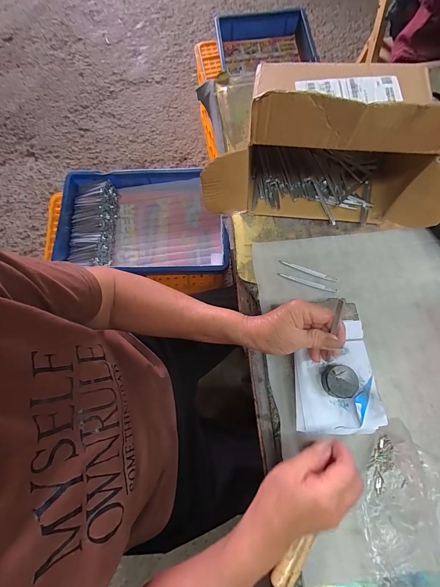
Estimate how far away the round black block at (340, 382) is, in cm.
35.1
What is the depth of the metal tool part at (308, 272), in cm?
45.1
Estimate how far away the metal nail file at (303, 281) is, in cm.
44.8
